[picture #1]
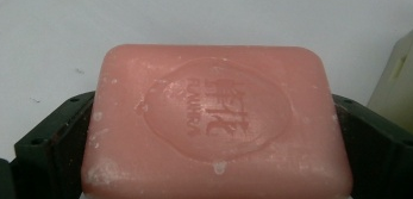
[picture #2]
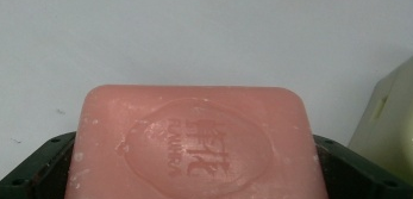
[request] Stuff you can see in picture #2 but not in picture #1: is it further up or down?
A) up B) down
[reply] A
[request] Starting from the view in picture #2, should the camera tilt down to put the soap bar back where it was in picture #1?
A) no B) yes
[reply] B
